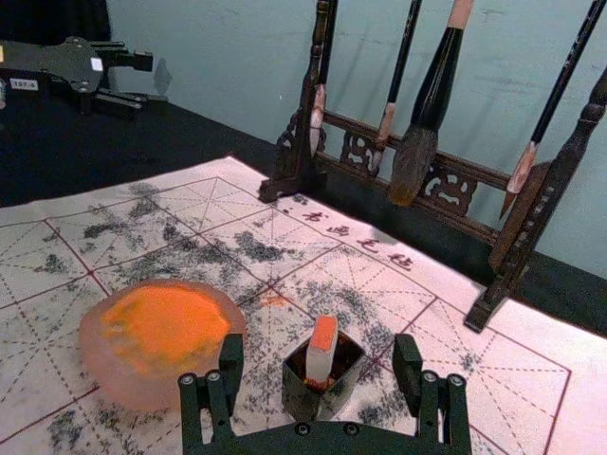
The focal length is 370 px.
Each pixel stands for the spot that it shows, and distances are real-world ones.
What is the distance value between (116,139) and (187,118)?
16.3cm

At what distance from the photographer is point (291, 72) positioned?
0.546m

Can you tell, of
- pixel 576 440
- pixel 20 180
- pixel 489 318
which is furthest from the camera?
pixel 20 180

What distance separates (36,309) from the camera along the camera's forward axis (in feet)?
0.825

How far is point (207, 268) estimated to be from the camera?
31.1cm

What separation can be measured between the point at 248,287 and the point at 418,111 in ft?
0.634

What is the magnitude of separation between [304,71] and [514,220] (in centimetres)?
36.7

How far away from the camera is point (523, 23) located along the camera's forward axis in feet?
1.162

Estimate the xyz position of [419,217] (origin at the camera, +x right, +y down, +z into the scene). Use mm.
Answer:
(138, -12, 434)

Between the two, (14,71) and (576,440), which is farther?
(14,71)

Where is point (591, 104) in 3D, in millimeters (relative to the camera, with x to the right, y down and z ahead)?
(183, -78, 234)

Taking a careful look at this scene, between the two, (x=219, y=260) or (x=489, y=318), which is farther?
(x=219, y=260)

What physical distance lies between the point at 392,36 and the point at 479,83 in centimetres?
11.9

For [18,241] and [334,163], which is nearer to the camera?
[18,241]

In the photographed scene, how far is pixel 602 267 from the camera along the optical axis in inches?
14.46

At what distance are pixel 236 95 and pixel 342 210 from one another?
0.328 metres

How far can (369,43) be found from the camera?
0.458 meters

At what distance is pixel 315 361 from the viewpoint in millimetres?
164

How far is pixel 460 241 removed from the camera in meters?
0.396

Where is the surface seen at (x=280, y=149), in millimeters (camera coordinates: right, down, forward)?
(-23, -86, 410)

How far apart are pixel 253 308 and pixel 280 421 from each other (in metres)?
0.089

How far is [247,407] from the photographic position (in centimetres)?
21.1

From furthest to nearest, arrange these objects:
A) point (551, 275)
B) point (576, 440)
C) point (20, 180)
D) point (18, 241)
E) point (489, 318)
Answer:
point (20, 180) > point (551, 275) > point (18, 241) > point (489, 318) > point (576, 440)
